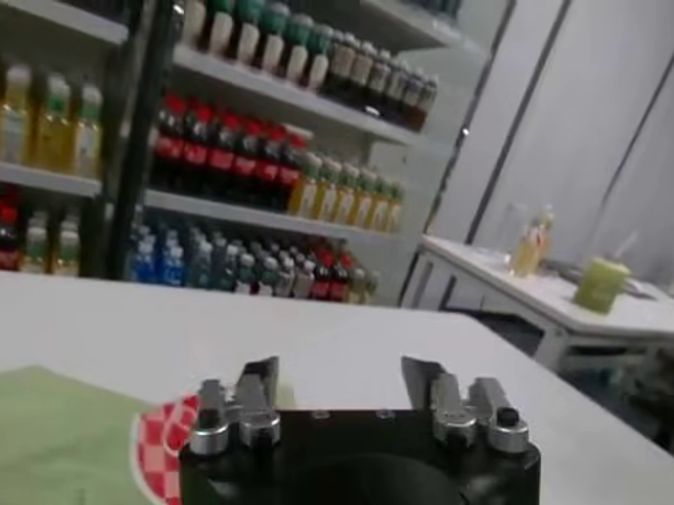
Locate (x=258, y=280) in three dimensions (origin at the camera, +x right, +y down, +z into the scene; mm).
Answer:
(-245, 88, 1405)

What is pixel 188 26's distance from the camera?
1.089 m

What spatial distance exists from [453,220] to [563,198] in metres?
0.995

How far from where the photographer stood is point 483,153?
2.687 metres

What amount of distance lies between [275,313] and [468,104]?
1214 millimetres

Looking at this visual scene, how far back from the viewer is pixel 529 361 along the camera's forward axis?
2.337 feet

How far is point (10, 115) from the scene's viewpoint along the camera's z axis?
0.944 metres

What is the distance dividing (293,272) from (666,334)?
1116 millimetres

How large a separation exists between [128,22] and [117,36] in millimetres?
39

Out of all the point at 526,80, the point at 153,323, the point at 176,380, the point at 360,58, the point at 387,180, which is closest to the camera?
the point at 176,380

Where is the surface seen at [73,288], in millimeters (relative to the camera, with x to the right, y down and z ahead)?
(-261, 36, 434)

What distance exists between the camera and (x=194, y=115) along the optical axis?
1166 mm

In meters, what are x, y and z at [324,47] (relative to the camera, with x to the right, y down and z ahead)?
(-0.037, -0.585, 1.299)

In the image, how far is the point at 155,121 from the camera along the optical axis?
101.1 cm

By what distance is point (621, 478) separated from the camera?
1.570 ft

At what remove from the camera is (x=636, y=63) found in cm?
309.2

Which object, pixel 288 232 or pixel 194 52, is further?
pixel 288 232

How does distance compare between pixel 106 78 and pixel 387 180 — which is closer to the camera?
pixel 106 78

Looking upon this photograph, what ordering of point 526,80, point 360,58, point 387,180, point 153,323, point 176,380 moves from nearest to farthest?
1. point 176,380
2. point 153,323
3. point 360,58
4. point 387,180
5. point 526,80

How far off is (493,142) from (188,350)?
8.590 ft

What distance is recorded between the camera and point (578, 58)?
2.813 m

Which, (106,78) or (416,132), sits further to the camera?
(416,132)

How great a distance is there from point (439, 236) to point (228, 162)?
5.750 ft
